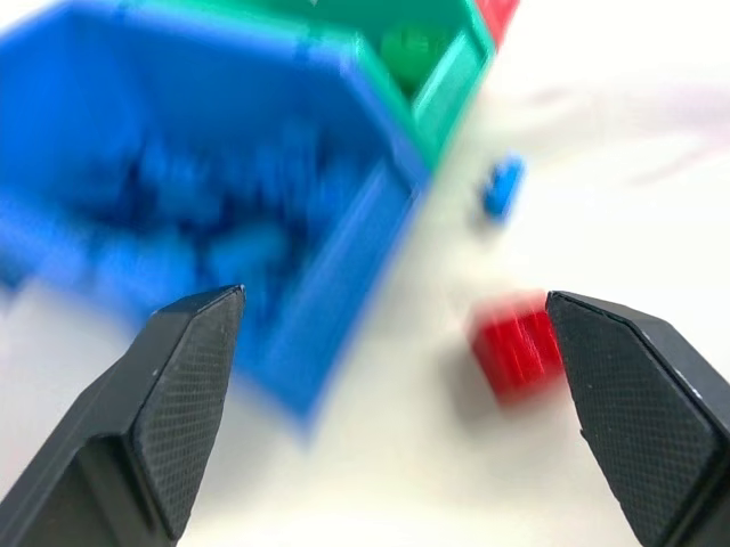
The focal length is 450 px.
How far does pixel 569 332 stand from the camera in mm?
94

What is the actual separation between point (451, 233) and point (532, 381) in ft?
0.286

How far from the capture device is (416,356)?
0.605 feet

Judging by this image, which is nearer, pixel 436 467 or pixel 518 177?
pixel 436 467

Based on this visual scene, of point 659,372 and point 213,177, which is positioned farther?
point 213,177

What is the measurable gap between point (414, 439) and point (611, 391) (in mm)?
99

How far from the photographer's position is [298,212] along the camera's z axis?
0.190 m

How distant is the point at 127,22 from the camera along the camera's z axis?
18.3 centimetres

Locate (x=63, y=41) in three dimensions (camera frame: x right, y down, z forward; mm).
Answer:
(-125, -98, 185)

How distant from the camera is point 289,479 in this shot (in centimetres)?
15.8

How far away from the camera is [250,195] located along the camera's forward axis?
20.3cm

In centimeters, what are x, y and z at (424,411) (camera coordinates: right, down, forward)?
(2.3, 5.2, 17.1)

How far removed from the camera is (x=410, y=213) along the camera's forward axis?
0.187 m

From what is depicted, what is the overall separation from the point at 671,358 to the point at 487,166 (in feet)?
0.649

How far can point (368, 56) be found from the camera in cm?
16.4

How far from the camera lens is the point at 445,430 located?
16.6 centimetres

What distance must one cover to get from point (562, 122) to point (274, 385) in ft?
0.749

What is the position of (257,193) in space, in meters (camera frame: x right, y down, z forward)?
(-0.048, -0.037, 0.202)

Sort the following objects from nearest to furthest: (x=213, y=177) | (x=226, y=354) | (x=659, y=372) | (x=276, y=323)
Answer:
(x=659, y=372) → (x=226, y=354) → (x=276, y=323) → (x=213, y=177)

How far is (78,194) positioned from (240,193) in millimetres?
73

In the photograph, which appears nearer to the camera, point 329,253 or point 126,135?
point 329,253

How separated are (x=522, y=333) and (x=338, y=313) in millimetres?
72

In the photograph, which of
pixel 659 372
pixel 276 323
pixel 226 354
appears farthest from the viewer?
pixel 276 323
